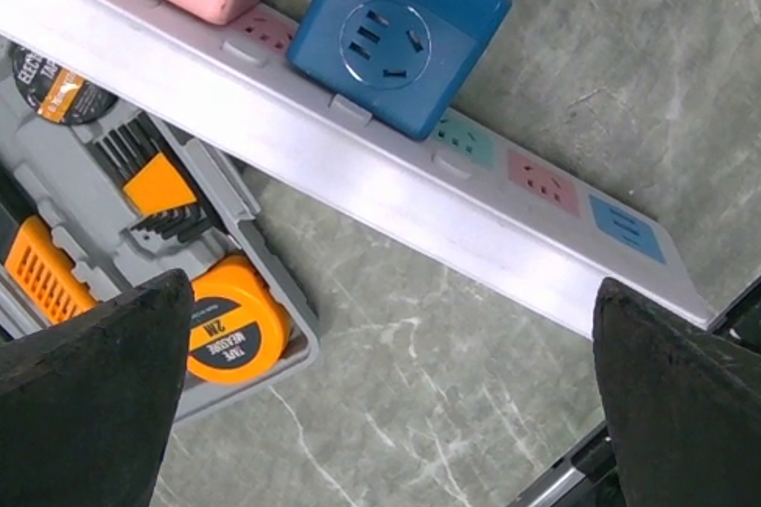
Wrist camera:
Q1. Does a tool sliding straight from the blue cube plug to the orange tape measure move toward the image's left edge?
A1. Yes

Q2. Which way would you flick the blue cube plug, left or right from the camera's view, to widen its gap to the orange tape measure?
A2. Right

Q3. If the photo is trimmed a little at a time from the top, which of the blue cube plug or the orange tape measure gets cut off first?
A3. The blue cube plug

